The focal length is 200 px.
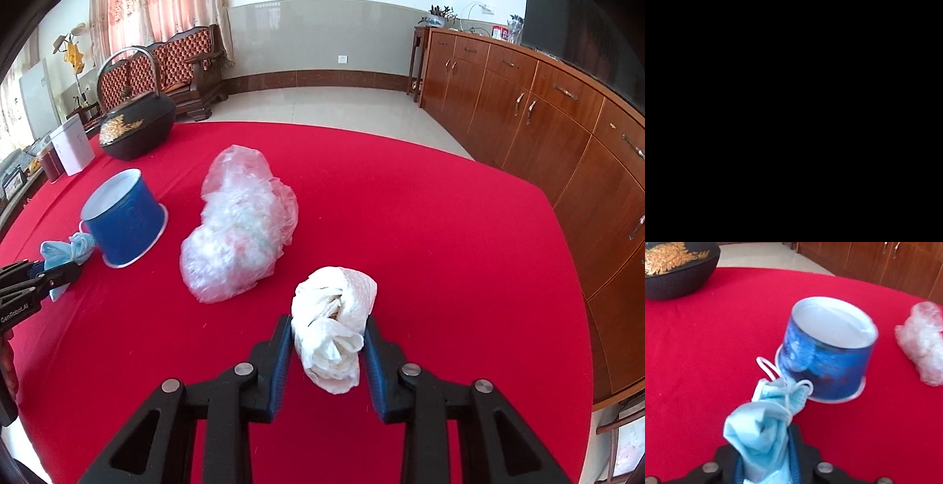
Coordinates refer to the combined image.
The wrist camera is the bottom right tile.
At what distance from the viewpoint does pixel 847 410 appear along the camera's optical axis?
0.509ft

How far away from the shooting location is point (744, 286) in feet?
0.923

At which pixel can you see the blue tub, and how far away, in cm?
[826,358], 13.4 cm

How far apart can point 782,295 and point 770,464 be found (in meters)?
0.232

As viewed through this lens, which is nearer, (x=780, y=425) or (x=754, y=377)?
(x=780, y=425)

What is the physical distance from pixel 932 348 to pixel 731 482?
0.708ft

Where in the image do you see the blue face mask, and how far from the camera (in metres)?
(764,432), 0.093 metres

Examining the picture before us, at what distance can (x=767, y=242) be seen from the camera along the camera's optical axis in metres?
2.249

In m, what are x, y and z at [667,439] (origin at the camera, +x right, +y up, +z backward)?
(-0.086, -0.053, -0.111)

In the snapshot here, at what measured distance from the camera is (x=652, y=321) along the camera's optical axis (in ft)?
0.644

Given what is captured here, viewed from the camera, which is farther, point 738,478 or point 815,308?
point 815,308

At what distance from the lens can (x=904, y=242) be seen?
96.8 cm

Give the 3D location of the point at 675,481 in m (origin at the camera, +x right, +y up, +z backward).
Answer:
(-0.049, -0.049, -0.063)

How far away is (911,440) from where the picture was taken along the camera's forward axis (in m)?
0.143

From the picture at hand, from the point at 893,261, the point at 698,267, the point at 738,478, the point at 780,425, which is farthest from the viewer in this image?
the point at 893,261

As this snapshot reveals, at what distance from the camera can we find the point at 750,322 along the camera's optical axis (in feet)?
0.706

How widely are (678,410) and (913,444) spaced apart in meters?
0.193

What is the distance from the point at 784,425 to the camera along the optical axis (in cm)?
10.4

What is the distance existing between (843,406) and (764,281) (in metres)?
0.231
